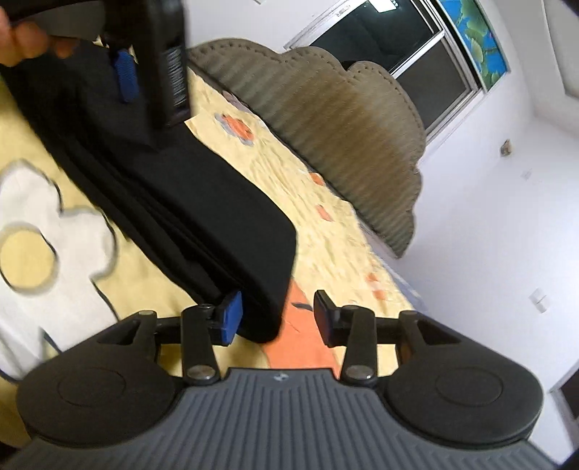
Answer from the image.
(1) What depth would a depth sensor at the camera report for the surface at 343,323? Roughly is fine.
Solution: 9 centimetres.
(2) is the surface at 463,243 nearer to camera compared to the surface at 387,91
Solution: No.
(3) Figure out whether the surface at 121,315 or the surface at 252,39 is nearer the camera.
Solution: The surface at 121,315.
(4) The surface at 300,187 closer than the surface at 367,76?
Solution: Yes.
